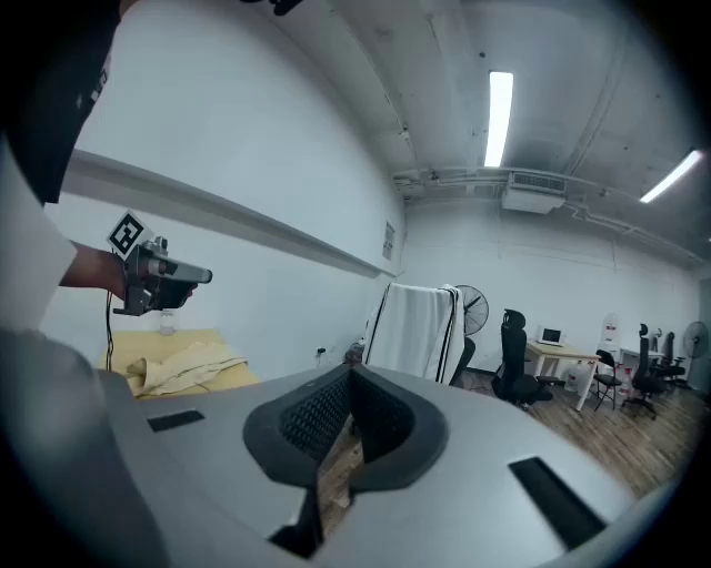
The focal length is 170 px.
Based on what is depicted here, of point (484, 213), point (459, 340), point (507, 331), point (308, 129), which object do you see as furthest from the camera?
point (484, 213)

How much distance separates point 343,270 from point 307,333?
0.810 meters

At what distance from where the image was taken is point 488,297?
2.436 meters

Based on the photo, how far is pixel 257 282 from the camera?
3.497ft

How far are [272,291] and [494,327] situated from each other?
10.760 ft

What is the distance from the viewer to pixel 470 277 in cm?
261.6

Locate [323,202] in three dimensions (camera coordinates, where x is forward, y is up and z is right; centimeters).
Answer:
(134.2, 67.9, -27.2)

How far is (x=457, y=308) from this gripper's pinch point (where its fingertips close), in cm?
62.3

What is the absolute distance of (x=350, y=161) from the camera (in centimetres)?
157.2

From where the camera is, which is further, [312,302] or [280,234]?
[312,302]

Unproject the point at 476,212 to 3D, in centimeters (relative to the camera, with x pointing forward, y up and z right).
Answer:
(261.2, 129.8, 223.9)

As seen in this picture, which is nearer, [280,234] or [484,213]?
[280,234]

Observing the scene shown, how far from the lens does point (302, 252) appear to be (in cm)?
138.7

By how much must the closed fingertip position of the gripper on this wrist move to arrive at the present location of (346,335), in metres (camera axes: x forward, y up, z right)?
(2.021, -0.647, -0.119)

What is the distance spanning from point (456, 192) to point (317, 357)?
3.624 meters

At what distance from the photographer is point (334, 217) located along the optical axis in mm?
1487

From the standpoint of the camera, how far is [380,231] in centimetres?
236.1

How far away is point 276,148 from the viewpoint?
87.6cm

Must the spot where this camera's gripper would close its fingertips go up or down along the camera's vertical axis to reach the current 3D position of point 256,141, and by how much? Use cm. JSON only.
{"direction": "up", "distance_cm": 91.0}

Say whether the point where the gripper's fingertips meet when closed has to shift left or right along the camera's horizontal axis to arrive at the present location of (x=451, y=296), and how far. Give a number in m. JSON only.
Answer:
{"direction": "right", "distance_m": 0.372}

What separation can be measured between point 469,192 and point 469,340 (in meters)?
3.211

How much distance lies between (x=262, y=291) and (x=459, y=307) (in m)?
1.187

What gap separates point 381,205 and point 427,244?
1.292 metres

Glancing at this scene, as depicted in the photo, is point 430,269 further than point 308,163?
Yes

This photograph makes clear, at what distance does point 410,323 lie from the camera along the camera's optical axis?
2.084 ft

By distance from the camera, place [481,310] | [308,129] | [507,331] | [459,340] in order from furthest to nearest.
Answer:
[481,310], [507,331], [308,129], [459,340]

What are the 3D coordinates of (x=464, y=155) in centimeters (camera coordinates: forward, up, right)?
(192.1, 191.2, 165.1)
